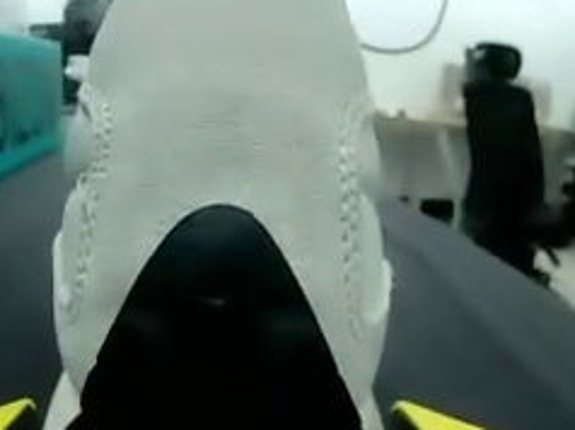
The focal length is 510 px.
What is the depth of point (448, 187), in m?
3.42
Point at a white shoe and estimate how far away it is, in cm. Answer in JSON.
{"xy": [223, 95], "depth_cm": 7.3}
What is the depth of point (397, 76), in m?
3.15
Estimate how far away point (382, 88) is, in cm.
315.8
